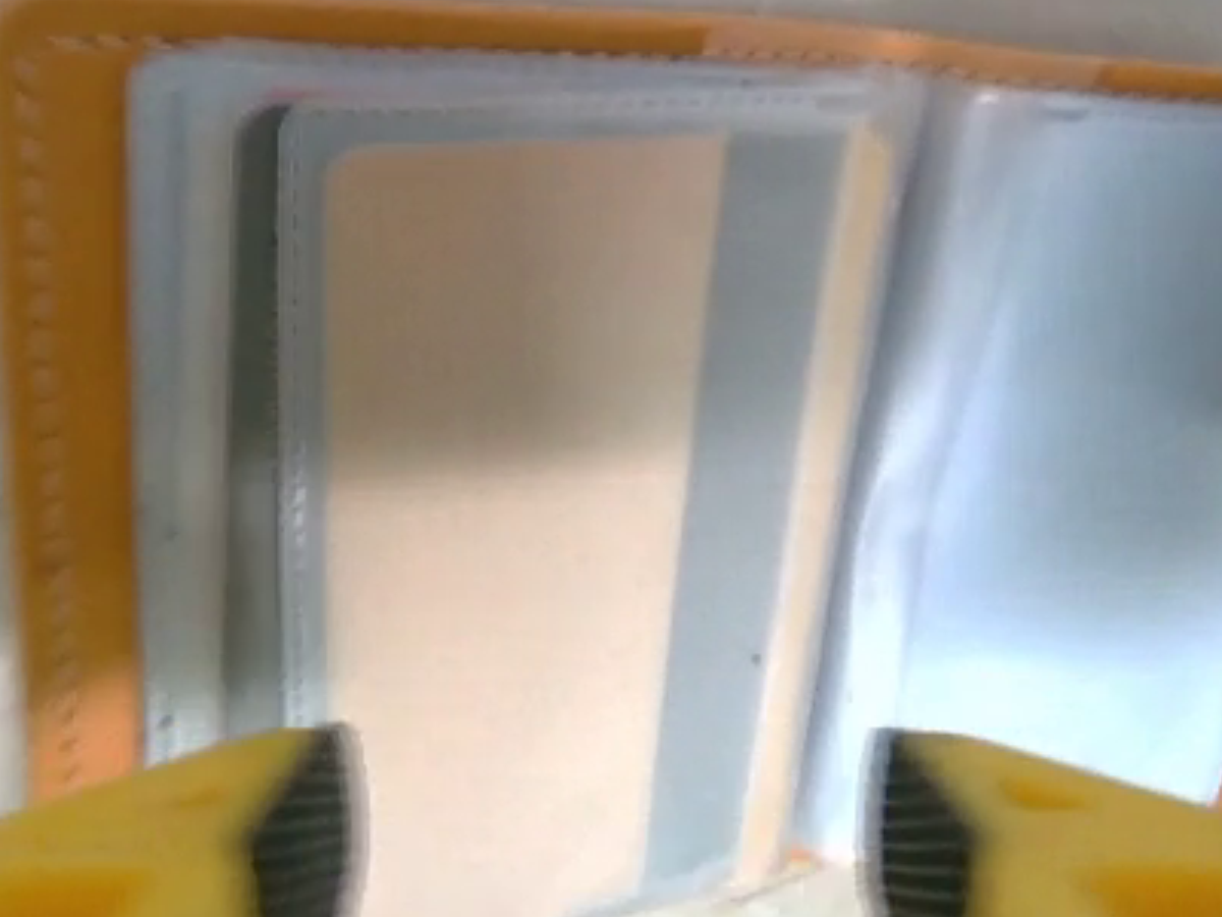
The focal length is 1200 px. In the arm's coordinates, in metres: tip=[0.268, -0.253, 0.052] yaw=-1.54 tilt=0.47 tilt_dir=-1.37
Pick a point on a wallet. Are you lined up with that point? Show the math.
Wallet: at (624, 411)
Going straight down, the gripper lands at: (499, 638)
Gap right in the picture: about 0.013 m
Gap up in the picture: about 0.021 m
Picture right, in the arm's axes = (cos(yaw), sin(yaw)) = (cos(-1.54), sin(-1.54)) = (0.031, -1.000)
Picture up, in the arm's axes = (-sin(yaw), cos(yaw)) = (1.000, 0.031)
Move = gap right * picture right + gap up * picture up = 0.013 * (0.031, -1.000) + 0.021 * (1.000, 0.031) = (0.021, -0.012) m
New position = tip + move = (0.268, -0.253) + (0.021, -0.012) = (0.289, -0.265) m
Distance to move = sqrt(0.021^2 + (-0.012)^2) = 0.024 m
Lined up (within 0.02 m)? 0.024 >= 0.02, so no
